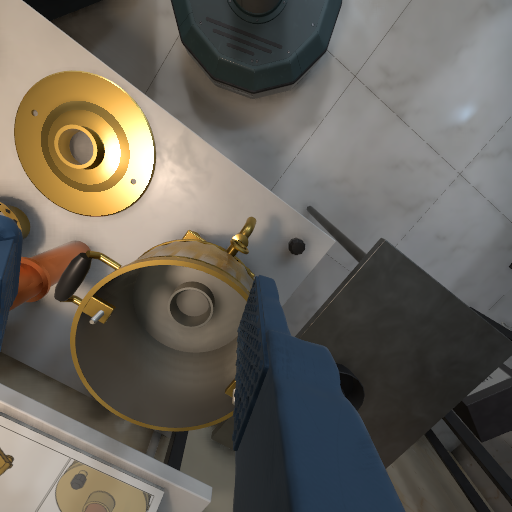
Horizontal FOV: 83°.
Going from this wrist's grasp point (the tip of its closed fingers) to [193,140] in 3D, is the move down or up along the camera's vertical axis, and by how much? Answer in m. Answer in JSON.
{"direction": "up", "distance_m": 0.197}

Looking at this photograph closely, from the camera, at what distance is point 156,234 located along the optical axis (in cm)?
47.1

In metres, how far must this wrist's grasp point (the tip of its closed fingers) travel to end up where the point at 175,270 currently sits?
0.278

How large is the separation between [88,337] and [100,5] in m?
1.241

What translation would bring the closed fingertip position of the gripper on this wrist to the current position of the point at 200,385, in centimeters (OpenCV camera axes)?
(-6.8, 14.7, 23.5)

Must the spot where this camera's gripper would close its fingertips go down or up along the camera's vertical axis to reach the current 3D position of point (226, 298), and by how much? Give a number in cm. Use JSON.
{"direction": "down", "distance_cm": 3.8}

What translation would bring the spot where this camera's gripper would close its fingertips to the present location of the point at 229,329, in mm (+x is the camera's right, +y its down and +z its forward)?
(-34, 86, 285)

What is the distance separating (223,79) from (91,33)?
1.743ft

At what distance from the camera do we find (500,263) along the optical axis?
4.367ft

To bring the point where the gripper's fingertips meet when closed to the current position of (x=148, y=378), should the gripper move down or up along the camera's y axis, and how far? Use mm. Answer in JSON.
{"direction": "down", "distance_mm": 135}

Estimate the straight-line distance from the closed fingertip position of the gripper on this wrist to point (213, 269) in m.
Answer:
0.135

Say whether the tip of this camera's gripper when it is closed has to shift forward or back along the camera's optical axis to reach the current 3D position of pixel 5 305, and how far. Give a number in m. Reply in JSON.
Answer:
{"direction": "back", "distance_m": 0.056}

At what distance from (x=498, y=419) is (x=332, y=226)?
3.132ft

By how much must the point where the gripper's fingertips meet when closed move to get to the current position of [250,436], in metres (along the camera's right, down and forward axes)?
(0.004, 0.023, -0.069)

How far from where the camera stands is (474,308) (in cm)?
139.3

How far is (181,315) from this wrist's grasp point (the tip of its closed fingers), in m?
0.291

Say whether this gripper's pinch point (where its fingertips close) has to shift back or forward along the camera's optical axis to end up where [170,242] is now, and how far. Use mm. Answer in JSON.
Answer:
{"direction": "forward", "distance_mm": 227}

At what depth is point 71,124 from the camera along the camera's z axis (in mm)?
413

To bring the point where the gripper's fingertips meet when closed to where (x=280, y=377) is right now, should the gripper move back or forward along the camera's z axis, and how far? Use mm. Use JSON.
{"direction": "back", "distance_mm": 74}

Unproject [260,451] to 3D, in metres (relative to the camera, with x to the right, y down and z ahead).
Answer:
(0.001, 0.043, 0.062)
